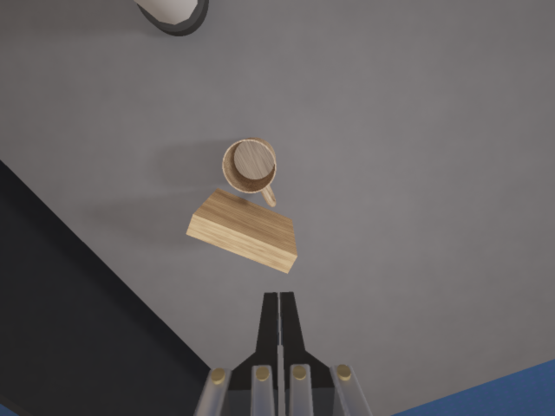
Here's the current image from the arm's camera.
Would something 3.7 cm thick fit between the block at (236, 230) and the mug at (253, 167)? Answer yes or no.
No.
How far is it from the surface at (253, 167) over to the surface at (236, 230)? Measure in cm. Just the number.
12.9
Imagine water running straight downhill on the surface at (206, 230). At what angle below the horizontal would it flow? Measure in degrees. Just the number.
0
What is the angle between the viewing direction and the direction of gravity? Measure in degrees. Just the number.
20
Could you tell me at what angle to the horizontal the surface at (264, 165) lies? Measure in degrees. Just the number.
0
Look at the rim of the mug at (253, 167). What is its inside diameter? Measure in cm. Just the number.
6.7
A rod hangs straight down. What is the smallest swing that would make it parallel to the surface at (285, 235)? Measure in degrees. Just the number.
0
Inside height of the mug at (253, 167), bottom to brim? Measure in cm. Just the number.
7.0
